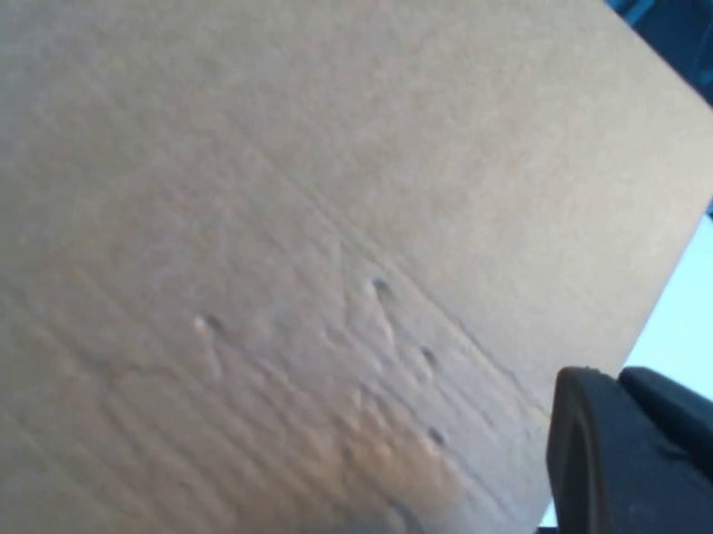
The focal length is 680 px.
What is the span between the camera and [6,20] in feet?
0.541

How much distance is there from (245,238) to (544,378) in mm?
92

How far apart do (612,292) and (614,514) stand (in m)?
0.150

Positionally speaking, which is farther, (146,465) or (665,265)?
(665,265)

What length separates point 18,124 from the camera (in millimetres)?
157

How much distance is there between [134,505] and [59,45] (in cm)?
11.1

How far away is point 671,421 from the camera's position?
0.316 feet

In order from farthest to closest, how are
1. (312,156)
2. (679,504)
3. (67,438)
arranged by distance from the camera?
1. (312,156)
2. (67,438)
3. (679,504)

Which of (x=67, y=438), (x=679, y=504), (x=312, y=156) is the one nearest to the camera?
(x=679, y=504)

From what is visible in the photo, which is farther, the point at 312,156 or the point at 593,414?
the point at 312,156

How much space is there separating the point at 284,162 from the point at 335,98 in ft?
0.099

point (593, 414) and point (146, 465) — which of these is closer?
point (593, 414)

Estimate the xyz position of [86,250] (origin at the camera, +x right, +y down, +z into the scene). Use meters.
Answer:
(-0.061, -0.005, 0.153)

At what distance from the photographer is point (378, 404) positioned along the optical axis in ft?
0.548

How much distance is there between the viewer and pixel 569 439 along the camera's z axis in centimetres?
10.6

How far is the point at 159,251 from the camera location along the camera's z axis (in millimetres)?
159

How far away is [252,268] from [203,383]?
3.1 centimetres

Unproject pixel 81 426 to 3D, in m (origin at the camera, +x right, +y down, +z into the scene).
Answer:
(-0.056, 0.031, 0.138)

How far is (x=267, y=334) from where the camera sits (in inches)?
6.37

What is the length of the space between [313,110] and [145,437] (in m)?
0.101

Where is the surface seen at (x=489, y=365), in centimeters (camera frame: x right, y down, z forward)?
(3.6, 2.5, 18.5)

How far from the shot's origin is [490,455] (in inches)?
6.92

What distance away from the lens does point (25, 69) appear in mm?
162
